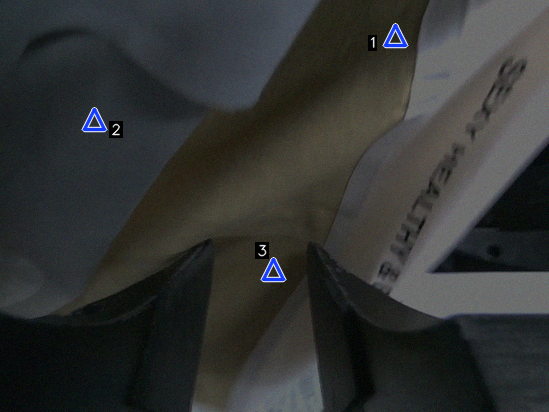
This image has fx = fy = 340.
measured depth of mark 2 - 4 inches
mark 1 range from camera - 5 inches
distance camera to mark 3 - 6 inches
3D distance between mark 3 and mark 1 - 4 inches
